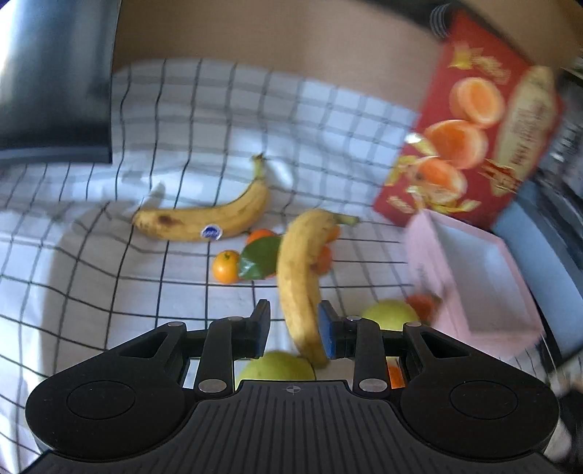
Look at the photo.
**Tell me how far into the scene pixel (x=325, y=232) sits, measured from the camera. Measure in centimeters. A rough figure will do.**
25

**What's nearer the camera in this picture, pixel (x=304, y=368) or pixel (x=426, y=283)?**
pixel (x=304, y=368)

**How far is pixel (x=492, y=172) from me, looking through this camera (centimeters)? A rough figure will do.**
32

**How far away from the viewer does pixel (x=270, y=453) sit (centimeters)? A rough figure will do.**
4

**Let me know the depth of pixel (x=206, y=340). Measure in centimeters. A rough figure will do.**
8

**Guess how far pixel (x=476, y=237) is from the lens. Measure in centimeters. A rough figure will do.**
37

